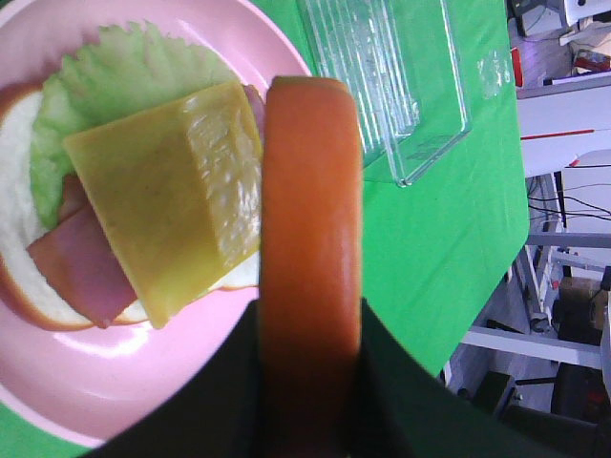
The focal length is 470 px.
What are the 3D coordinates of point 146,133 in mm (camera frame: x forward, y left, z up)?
(186, 62, 29)

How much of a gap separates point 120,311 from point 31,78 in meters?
0.09

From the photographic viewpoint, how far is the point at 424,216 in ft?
1.47

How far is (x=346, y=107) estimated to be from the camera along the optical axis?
9.2cm

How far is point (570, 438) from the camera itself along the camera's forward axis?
463mm

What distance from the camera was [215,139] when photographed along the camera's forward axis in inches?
8.32

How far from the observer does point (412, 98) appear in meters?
0.43

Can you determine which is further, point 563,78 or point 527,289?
point 563,78

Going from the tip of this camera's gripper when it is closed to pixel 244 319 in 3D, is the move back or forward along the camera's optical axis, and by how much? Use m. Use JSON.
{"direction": "back", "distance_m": 0.017}

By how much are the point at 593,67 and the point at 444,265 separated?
4018 mm

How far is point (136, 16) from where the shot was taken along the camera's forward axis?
0.664ft

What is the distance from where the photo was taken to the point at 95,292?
173 mm

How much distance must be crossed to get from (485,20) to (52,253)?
1.860 ft

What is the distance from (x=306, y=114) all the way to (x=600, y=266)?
364.8cm

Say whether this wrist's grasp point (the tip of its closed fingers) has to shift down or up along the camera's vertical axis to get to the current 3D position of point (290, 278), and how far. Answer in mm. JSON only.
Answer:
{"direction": "up", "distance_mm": 19}

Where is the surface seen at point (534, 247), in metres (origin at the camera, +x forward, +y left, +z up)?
(3.149, -1.529, -0.263)

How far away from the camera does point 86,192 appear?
169 millimetres

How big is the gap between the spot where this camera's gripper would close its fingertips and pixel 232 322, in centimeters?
14.9

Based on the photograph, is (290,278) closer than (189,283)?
Yes

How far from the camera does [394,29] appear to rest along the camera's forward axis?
1.327 feet

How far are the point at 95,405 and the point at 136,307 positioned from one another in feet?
0.13

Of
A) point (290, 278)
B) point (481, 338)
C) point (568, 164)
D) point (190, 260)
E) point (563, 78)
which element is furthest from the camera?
point (563, 78)

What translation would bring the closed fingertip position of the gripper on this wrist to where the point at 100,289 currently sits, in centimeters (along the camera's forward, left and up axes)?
(5.3, 7.4, 0.2)

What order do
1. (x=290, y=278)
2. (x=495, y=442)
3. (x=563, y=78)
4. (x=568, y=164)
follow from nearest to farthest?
(x=495, y=442), (x=290, y=278), (x=568, y=164), (x=563, y=78)

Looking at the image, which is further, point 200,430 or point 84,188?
point 84,188

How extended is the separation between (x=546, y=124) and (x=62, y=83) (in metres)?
1.71

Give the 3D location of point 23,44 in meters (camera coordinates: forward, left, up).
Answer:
(0.168, 0.099, 0.058)
